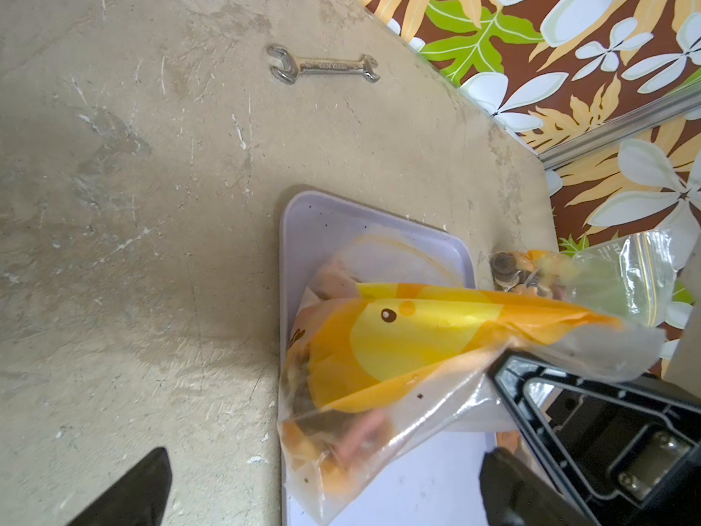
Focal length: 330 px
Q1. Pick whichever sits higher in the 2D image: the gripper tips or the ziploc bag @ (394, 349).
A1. In the 2D image, the ziploc bag @ (394, 349) appears higher than the gripper tips.

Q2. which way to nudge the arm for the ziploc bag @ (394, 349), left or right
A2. In this image, the ziploc bag @ (394, 349) sits on the gripper's right.

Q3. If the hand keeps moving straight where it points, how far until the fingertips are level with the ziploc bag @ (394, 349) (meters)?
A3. Ignoring sideways offset, the ziploc bag @ (394, 349) is ahead of the fingertips along the tool axis by 0.056 m.

